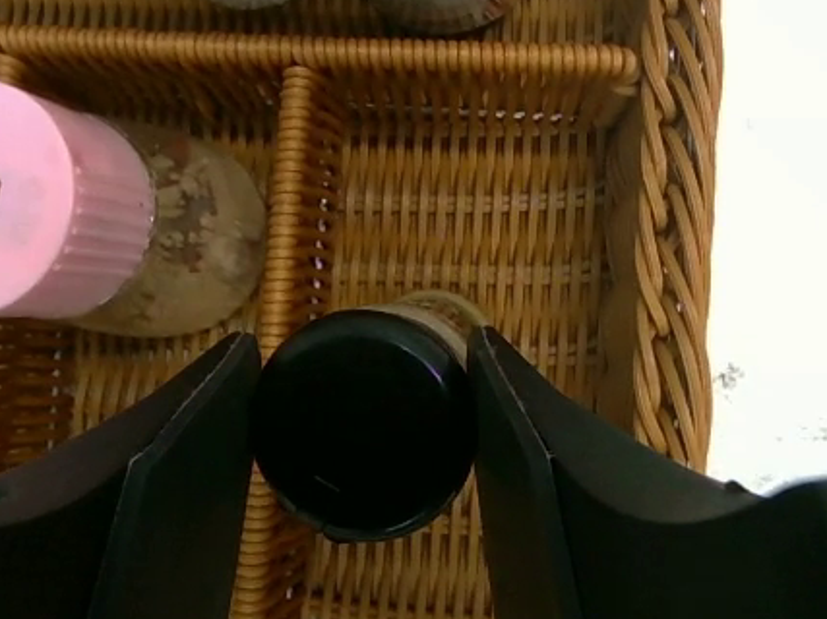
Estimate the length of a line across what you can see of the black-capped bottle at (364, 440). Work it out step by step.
Actual size ~ 3.9 cm
Endpoints: (358, 540), (373, 306)
Apparent size = sqrt((373 - 358)**2 + (540 - 306)**2) = 234 px
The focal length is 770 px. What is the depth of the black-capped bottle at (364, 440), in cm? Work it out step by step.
Depth = focal length * actual size / apparent size = 770 * 3.9 / 234 = 12.8 cm
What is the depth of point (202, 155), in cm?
22.1
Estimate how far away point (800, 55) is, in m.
0.241
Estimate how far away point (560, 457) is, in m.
0.083
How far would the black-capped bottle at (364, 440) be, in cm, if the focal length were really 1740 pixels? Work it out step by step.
Depth = focal length * actual size / apparent size = 1740 * 3.9 / 234 = 29.0 cm
